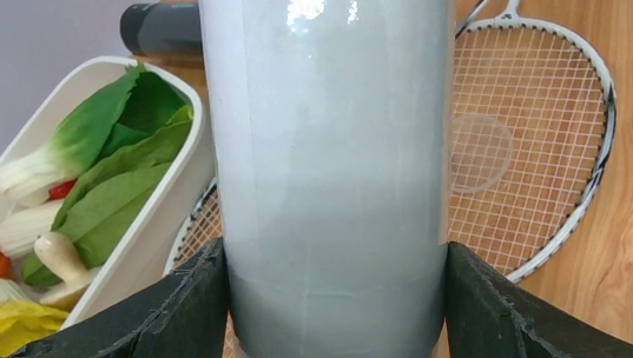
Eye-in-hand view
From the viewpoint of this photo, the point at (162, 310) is 9.4 cm away.
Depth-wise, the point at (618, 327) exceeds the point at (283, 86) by 19.7 cm.
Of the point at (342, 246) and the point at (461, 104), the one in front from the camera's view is the point at (342, 246).
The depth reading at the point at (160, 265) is 47.5 cm.
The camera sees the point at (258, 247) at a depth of 11.5 cm.
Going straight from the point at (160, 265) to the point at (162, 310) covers 40.2 cm.
